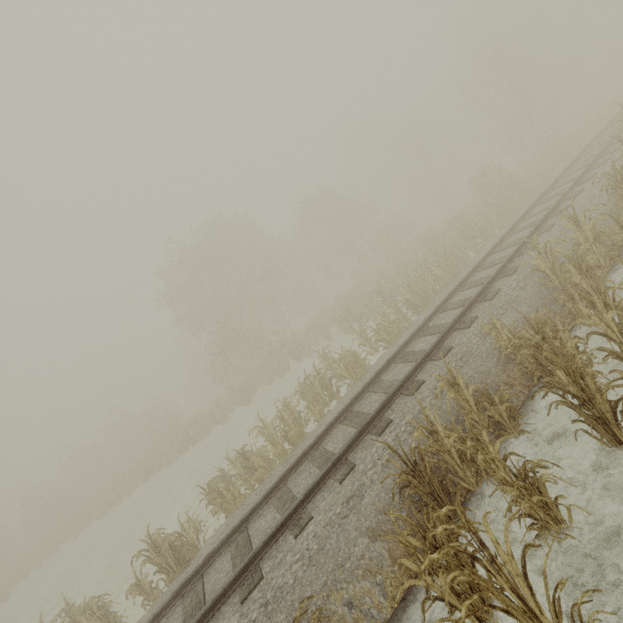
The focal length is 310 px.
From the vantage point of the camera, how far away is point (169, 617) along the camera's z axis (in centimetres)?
623

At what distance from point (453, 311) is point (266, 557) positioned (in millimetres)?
7944

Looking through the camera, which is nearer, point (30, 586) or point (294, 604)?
point (294, 604)

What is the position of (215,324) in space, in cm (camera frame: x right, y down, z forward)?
(-847, 116, 2752)

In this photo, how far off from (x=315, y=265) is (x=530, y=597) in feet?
101

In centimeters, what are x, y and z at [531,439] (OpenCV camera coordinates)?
(366, 212, 517)

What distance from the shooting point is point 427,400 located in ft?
21.7

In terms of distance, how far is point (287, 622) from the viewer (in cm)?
446

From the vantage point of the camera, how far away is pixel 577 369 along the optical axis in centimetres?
427

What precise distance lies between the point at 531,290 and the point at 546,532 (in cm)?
590

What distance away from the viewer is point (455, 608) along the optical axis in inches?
134

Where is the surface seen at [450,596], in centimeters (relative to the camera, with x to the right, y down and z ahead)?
(152, 311, 340)

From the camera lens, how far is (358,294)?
2597 centimetres

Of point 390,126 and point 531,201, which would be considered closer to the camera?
point 531,201

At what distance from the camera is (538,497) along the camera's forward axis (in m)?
3.49

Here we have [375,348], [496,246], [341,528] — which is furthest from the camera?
[375,348]

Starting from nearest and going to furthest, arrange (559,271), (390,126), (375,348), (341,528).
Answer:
(341,528)
(559,271)
(375,348)
(390,126)

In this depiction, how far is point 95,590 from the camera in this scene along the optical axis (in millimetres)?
14062

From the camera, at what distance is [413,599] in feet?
13.7

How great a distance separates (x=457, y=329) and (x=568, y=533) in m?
5.12

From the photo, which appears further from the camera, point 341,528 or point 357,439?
point 357,439
